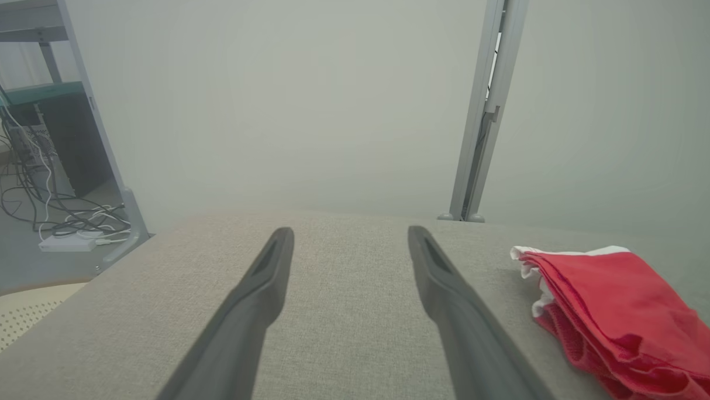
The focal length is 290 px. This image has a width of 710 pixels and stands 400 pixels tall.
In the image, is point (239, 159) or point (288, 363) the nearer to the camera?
point (288, 363)

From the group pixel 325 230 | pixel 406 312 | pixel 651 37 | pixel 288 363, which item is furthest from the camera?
pixel 651 37

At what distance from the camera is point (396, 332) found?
0.797 feet

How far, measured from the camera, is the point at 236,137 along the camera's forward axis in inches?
29.40

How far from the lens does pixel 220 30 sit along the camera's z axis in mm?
649

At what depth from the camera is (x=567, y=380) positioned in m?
0.201

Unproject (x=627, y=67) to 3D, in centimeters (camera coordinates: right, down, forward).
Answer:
(54.7, -26.6, 56.1)

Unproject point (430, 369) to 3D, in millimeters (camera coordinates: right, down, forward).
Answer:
(58, 130, 212)

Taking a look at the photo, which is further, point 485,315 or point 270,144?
point 270,144

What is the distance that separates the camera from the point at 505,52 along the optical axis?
1.950 ft

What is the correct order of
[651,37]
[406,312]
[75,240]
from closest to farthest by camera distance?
1. [406,312]
2. [651,37]
3. [75,240]

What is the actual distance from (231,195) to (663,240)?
0.914m

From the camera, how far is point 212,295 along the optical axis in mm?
287

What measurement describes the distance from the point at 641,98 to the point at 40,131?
2.096 m

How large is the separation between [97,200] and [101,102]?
856 mm

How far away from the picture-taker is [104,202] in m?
1.335

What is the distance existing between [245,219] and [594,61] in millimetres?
732

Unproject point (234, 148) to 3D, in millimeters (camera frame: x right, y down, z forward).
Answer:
(-315, -136, 760)

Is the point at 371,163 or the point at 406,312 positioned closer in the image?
the point at 406,312

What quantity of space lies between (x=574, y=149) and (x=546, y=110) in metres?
0.113

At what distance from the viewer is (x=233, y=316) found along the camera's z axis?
0.216 ft

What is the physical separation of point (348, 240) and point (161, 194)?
751mm

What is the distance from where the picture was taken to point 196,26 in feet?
2.140
